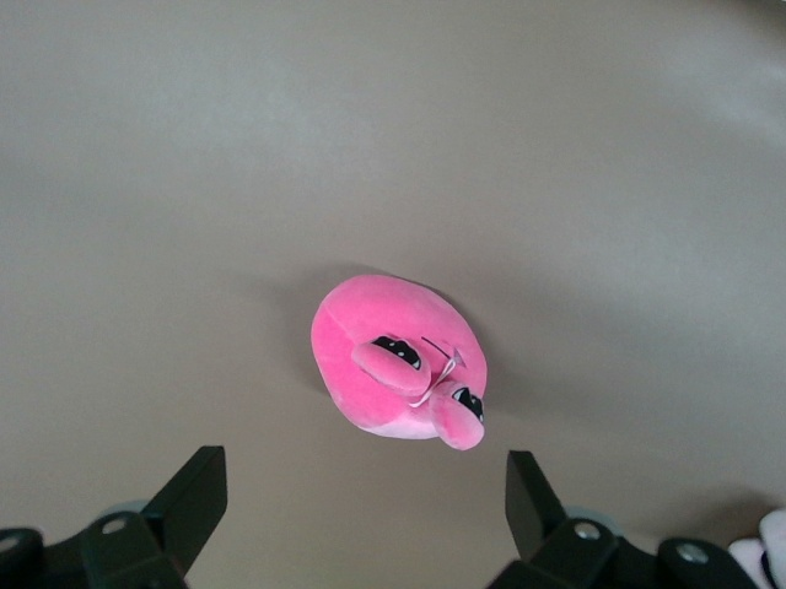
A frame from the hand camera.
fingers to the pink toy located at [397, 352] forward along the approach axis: 20.6 centimetres
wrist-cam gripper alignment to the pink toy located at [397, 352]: Right 1.1 centimetres and up 0.3 centimetres
